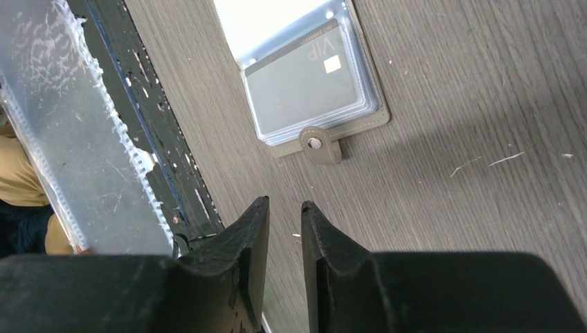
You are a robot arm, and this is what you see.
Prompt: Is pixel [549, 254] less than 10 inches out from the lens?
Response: yep

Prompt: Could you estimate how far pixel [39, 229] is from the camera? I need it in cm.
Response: 80 centimeters.

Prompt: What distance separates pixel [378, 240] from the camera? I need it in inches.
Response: About 9 inches from the camera.

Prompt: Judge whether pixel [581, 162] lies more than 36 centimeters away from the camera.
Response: nope

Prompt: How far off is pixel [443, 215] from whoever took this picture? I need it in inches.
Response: 8 inches.

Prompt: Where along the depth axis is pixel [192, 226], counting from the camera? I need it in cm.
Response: That's 36 centimeters.

